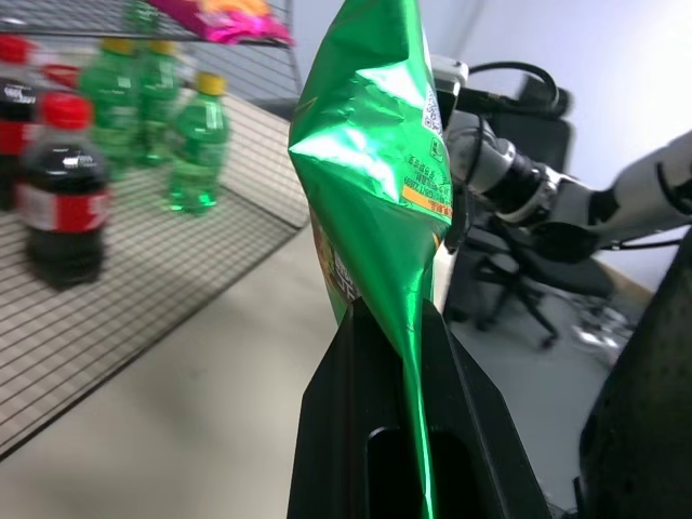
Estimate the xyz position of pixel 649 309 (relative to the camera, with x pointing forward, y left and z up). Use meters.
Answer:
(0.282, -0.205, -0.031)

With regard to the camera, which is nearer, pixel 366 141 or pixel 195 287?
pixel 366 141

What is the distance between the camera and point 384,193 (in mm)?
90

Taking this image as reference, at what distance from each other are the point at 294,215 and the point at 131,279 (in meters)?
0.236

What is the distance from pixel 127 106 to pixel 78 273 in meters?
0.190

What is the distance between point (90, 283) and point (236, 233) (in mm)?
170

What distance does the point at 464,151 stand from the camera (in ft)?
1.267

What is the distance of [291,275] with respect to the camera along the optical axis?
1.542 feet

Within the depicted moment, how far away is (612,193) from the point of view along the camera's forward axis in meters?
0.382

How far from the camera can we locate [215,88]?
420 millimetres

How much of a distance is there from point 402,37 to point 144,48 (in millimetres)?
449

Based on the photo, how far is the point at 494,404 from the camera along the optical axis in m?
0.065

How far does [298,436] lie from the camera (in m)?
0.063

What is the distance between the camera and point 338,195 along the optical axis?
0.085 m

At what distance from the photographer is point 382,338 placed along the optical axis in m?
0.071

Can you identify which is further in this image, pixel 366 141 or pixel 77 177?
pixel 77 177

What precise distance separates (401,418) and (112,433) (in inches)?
11.13

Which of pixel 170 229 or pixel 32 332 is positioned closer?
pixel 32 332

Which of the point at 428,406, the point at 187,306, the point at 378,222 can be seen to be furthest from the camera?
the point at 187,306

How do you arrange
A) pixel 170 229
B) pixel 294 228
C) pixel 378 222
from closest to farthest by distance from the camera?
pixel 378 222
pixel 170 229
pixel 294 228

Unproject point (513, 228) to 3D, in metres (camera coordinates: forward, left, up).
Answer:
(0.438, -0.173, 0.036)

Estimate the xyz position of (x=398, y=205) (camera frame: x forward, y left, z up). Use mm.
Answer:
(91, -11, 12)

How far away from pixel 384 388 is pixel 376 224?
0.105 feet
